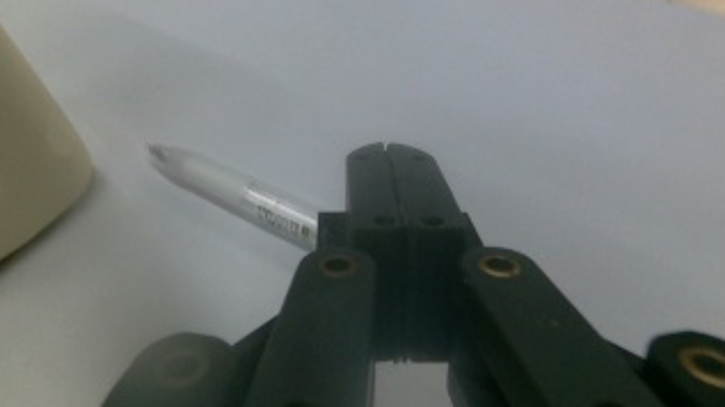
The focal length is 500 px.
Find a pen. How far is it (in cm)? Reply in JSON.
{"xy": [284, 216], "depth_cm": 18.6}
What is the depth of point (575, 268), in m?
0.169
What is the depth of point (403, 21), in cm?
25.9
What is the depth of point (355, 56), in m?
0.244
